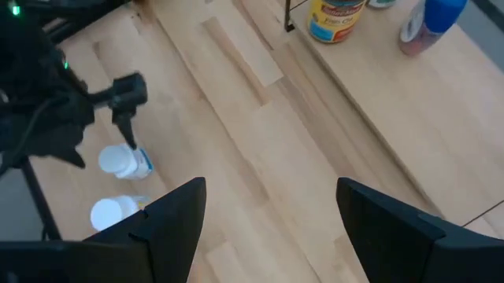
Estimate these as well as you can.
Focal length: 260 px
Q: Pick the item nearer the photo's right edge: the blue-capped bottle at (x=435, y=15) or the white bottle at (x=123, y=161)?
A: The blue-capped bottle.
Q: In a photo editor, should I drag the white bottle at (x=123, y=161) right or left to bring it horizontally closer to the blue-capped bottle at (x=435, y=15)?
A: Right.
